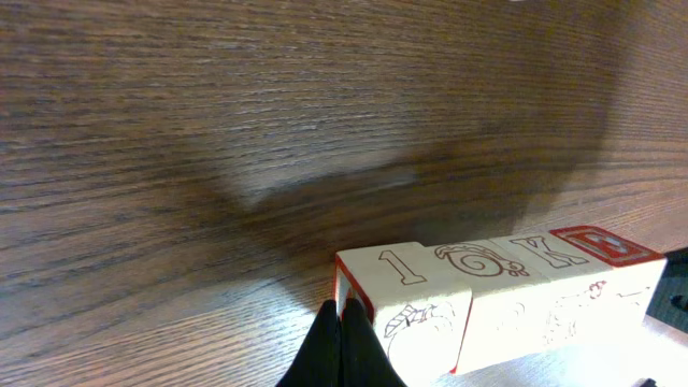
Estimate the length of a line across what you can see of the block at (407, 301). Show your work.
Physical size ≈ 4.0 cm
Opposite edges: (358, 249), (457, 354)
Size in the image = √((457 - 358)² + (354 - 249)²) = 144 px
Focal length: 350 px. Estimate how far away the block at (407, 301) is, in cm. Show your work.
Depth = focal length × physical size / size in the image = 350 × 4.0 / 144 = 9.7 cm
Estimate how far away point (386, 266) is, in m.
0.101
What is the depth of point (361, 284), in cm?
9.1
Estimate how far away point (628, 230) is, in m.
0.250
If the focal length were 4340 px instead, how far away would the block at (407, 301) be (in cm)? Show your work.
Depth = focal length × physical size / size in the image = 4340 × 4.0 / 144 = 120.6 cm
